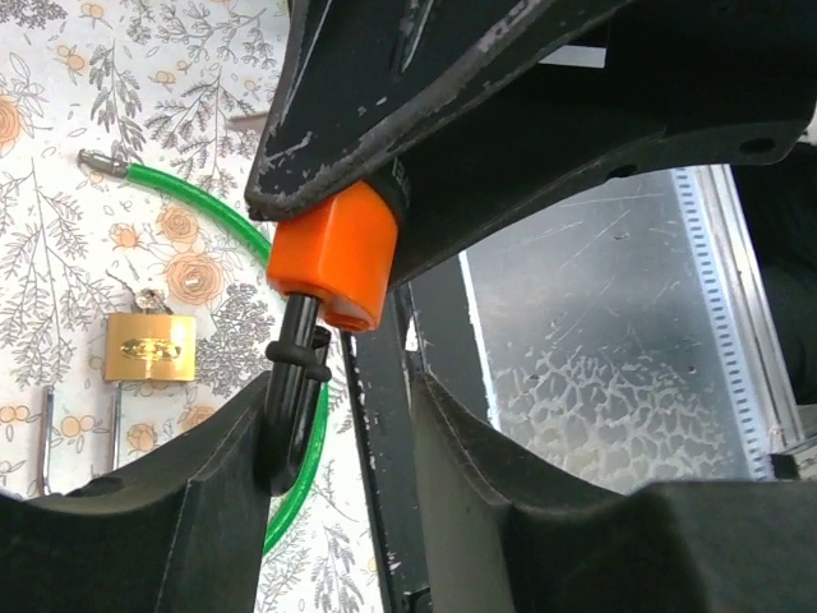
1. From the tips of the fingers, how far is it to the orange-and-black lock cylinder at 331,256?
5.0 cm
